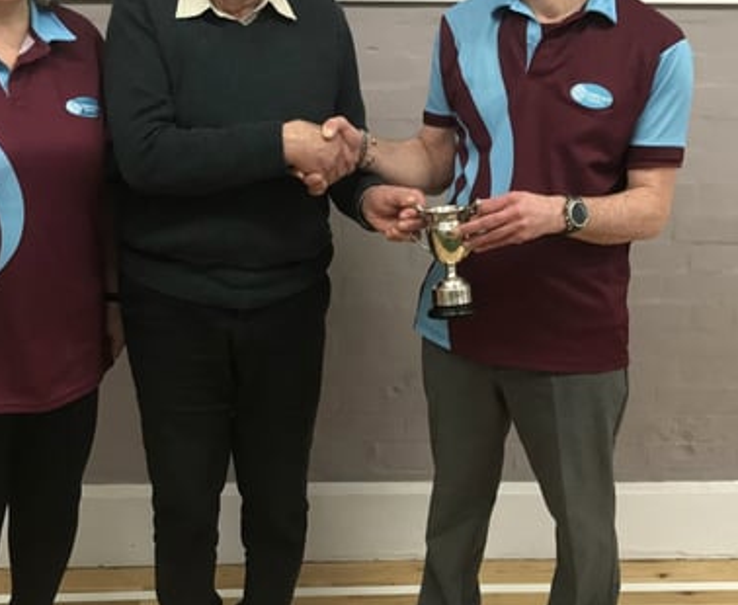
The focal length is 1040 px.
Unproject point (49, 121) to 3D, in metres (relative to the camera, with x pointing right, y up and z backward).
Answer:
(-0.55, 0.31, -1.75)

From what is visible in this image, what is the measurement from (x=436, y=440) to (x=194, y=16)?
97cm

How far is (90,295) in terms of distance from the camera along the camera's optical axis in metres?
1.89

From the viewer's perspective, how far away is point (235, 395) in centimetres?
201

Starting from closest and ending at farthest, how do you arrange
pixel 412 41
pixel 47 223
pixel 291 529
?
1. pixel 47 223
2. pixel 291 529
3. pixel 412 41

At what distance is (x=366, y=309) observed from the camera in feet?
8.87

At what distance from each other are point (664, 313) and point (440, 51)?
1105 millimetres

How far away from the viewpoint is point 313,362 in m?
2.04

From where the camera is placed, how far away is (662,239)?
8.97 feet

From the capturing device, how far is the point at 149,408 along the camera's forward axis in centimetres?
198

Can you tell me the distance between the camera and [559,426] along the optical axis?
1.96m

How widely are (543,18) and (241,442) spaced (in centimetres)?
98

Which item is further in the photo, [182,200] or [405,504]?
[405,504]

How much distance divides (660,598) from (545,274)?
3.87 feet

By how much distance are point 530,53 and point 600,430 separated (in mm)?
708

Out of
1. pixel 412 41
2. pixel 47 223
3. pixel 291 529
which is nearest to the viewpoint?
pixel 47 223

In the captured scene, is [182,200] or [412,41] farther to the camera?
[412,41]

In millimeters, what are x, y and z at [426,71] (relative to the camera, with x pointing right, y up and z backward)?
(141, 572, -2590)

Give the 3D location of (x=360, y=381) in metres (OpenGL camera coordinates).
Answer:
(-0.02, -0.21, -2.74)

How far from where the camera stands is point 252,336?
1.93 meters

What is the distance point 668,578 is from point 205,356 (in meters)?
1.52

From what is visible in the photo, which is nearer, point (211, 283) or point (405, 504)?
point (211, 283)

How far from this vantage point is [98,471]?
8.90 feet
